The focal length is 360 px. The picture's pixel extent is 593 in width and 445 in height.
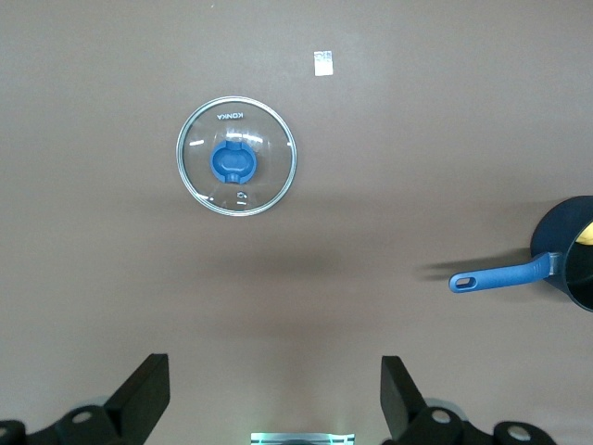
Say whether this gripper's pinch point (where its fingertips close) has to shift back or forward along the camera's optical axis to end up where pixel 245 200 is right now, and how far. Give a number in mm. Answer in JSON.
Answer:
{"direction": "forward", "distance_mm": 376}

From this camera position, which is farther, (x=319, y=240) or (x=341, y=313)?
(x=341, y=313)

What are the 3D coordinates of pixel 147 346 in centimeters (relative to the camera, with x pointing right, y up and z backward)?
(-25.6, -20.2, -60.3)

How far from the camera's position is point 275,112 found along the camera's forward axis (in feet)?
1.655

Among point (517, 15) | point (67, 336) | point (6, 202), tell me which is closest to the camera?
point (517, 15)

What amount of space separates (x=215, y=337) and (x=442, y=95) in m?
0.519

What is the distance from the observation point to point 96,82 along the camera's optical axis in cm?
48.6

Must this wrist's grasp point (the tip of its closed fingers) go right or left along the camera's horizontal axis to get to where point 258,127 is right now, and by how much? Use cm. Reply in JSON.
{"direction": "left", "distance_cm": 4.7}

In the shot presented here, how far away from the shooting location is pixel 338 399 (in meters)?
0.649

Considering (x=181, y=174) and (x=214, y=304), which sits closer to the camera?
(x=181, y=174)

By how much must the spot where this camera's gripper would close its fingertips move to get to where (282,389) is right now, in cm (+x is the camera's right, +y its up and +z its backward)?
(-2.1, -22.9, -47.5)

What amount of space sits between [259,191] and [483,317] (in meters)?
0.436

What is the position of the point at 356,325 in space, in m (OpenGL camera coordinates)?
(0.096, -0.168, -0.608)

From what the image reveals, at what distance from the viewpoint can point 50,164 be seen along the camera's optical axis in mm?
513

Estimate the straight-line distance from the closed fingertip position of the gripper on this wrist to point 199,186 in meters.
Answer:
0.410

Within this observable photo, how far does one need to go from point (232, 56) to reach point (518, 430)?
50.4 centimetres

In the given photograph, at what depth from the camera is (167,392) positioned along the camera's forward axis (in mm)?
149

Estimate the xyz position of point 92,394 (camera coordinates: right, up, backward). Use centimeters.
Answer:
(-36.5, -29.6, -62.6)

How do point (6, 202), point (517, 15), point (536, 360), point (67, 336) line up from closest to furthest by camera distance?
point (517, 15), point (6, 202), point (67, 336), point (536, 360)

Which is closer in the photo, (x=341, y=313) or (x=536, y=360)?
(x=341, y=313)

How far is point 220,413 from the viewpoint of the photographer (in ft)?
2.127

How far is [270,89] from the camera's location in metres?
0.497

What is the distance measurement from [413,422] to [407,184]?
47.4cm

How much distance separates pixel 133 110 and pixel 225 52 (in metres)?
0.151

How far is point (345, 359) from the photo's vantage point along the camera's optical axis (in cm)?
62.6

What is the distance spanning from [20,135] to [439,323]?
0.706 m

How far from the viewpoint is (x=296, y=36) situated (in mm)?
480
